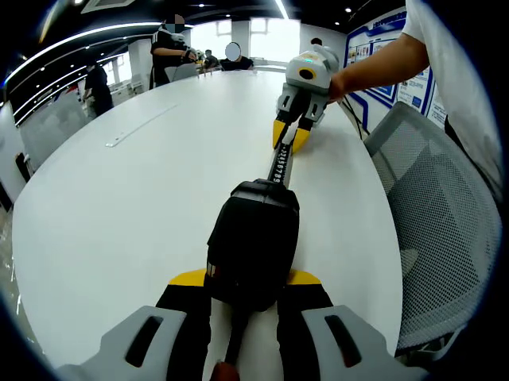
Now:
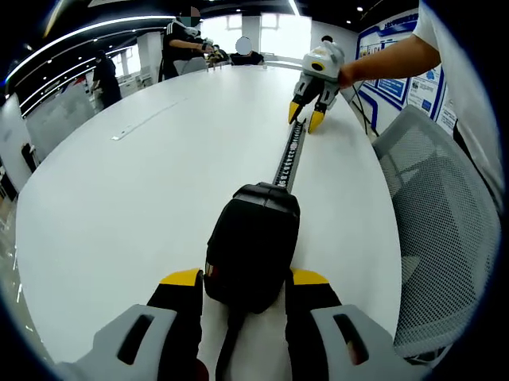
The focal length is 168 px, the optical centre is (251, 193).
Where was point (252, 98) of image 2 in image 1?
[243, 102]
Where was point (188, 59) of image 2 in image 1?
[179, 65]
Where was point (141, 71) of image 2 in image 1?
[132, 78]
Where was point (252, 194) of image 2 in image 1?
[250, 191]
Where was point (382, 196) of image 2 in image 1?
[375, 192]
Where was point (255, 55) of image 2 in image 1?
[245, 60]
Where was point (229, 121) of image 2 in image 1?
[222, 126]
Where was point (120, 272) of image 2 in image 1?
[119, 278]
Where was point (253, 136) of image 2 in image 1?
[246, 139]
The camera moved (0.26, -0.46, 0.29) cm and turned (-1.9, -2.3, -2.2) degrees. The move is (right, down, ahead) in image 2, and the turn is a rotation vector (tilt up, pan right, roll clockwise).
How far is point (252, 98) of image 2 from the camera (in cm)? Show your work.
Same point in image 1: (243, 102)
Lens distortion: too large to triangulate
Estimated depth ≈ 46.9 cm
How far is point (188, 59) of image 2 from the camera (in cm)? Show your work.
Same point in image 1: (179, 65)
Lens distortion: too large to triangulate
Estimated depth ≈ 101.8 cm
